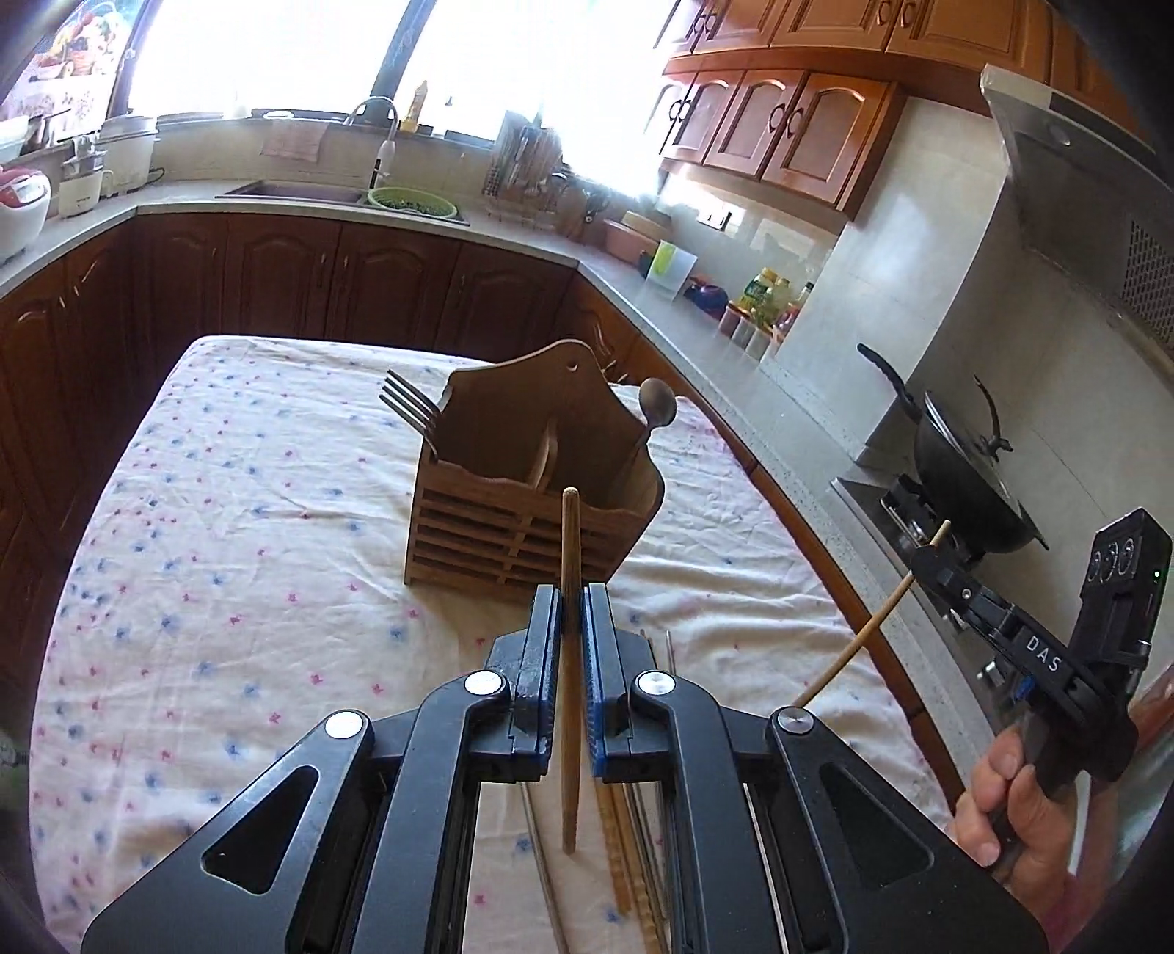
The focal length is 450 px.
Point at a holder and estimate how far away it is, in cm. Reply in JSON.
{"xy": [533, 507], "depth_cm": 27.0}
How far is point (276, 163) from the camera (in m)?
1.105
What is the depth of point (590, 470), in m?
0.321
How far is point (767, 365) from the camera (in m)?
1.016
